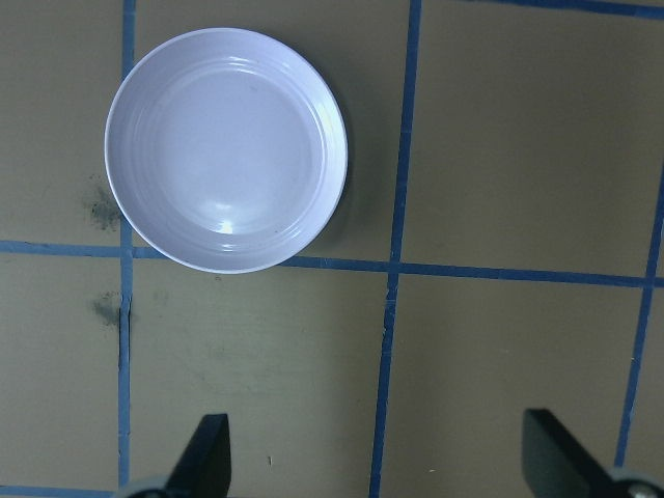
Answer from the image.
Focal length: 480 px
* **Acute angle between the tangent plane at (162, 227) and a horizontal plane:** 42 degrees
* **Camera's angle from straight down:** 8 degrees
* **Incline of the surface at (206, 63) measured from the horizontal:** 28 degrees
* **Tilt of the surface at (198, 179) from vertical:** 89 degrees
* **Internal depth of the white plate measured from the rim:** 23 millimetres
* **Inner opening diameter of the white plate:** 190 millimetres
